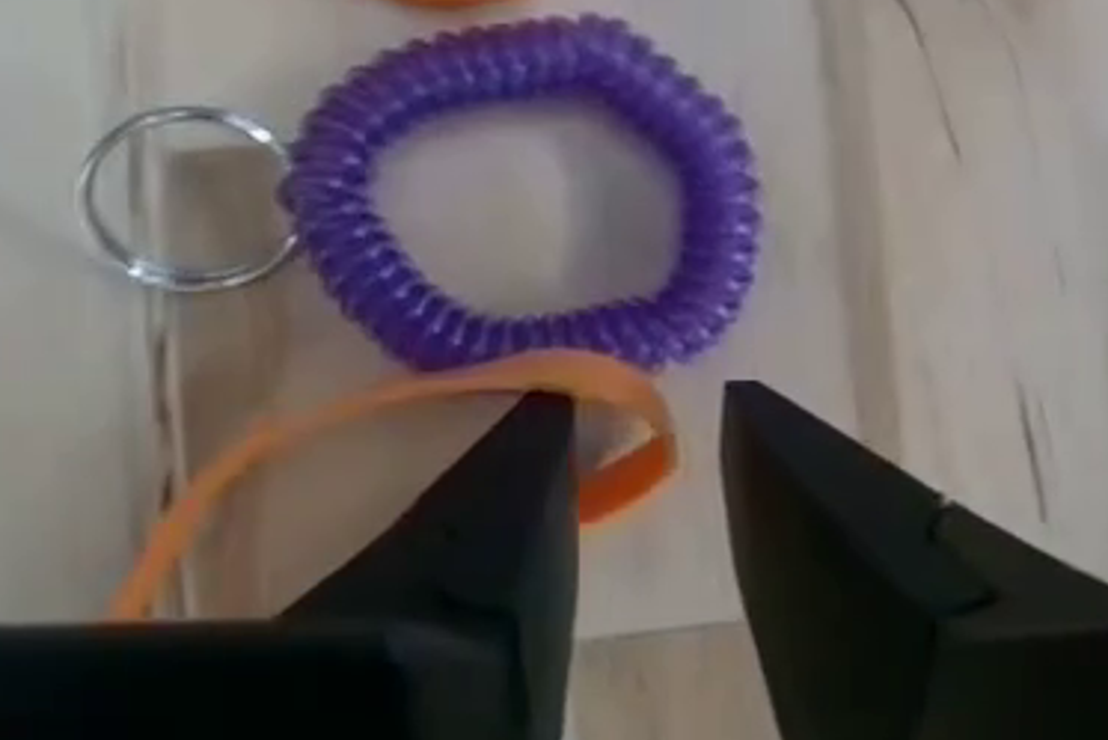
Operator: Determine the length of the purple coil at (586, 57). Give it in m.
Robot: 0.057 m
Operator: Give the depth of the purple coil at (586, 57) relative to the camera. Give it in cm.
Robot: 11.6 cm
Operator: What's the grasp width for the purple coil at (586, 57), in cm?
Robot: 3.9 cm
